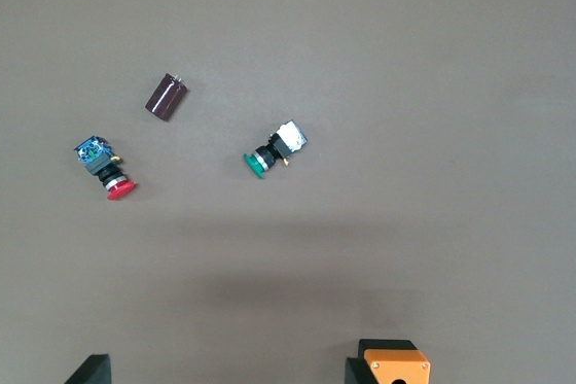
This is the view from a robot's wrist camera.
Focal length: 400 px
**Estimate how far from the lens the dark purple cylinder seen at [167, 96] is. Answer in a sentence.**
The distance between the lens and the dark purple cylinder seen at [167, 96] is 49.1 cm.

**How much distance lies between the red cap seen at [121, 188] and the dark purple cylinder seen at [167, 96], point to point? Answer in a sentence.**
The estimated distance from the dark purple cylinder seen at [167, 96] to the red cap seen at [121, 188] is 13.0 cm.

